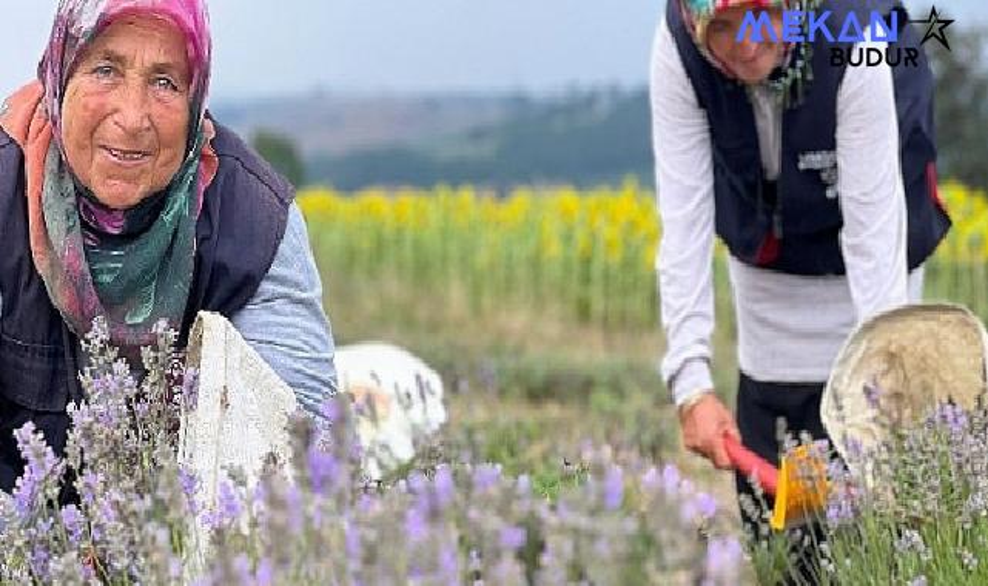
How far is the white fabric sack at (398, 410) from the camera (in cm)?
519.3
